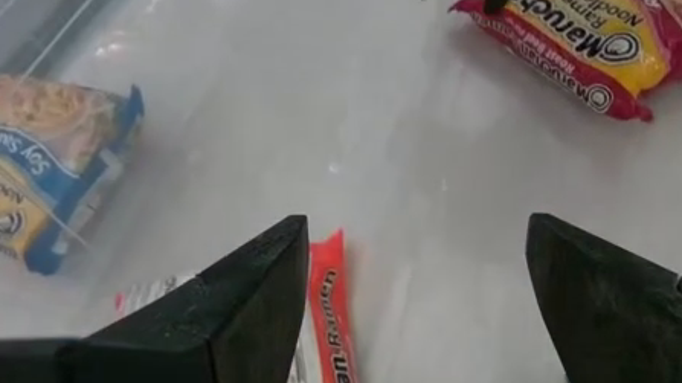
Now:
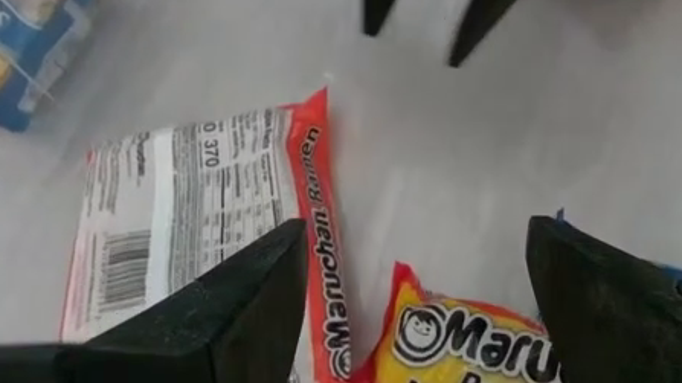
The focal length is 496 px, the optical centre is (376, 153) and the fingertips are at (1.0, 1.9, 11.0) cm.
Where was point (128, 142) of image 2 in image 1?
[156, 288]
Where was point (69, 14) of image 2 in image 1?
[103, 161]
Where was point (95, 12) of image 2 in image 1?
[127, 157]
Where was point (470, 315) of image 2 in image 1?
out of view
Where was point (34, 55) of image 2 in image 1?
[69, 202]
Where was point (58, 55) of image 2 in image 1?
[91, 198]
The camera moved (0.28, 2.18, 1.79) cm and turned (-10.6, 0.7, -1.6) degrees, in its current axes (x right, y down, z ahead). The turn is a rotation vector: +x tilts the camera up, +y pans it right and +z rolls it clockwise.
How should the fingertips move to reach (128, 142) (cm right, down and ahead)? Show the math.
In image 1: (156, 288)
Lens distortion: small
Without the rotation = (156, 288) rotated by (10.6, -0.7, 1.6) degrees = (153, 188)
Parallax in y = 188 − 142 = 46 px
Pixels from centre = 188 − 153 = 35 px
Depth = (focal length × move down − pixels from centre × move ahead) ÷ parallax = (496 × 2.18 − 35 × 1.79) ÷ 46 = (1081.28 − 62.65) ÷ 46 = 1018.63 ÷ 46 = 22.1 cm
Right of the camera = (x − centre x) × depth ÷ focal length = (128 − 376) × 22.1 ÷ 496 = -11.1 cm
Down from the camera = (y − centre y) × depth ÷ focal length = (142 − 153) × 22.1 ÷ 496 = -0.5 cm
From the fingertips = (right, down, depth) − fingertips = (-11.1, -0.5, 22.1) − (1.0, 1.9, 11.0) = (-12.1, -2.4, 11.1) cm
Between the fingers? no
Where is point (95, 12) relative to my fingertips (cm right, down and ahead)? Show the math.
In image 1: (127, 157)
Lens distortion: small
Without the rotation = (127, 157) rotated by (10.6, -0.7, 1.6) degrees = (116, 57)
Parallax in y = 57 − 12 = 45 px
Pixels from centre = 57 − 153 = -96 px
Depth = (focal length × move down − pixels from centre × move ahead) ÷ parallax = (496 × 2.18 − (-96) × 1.79) ÷ 45 = (1081.28 − (-171.84)) ÷ 45 = 1253.12 ÷ 45 = 27.8 cm
Right of the camera ≈ -15.9 cm
Down from the camera ≈ -8.0 cm
From the fingertips = (right, down, depth) − fingertips = (-15.9, -8.0, 27.8) − (1.0, 1.9, 11.0) = (-16.9, -9.9, 16.8) cm
Between the fingers? no
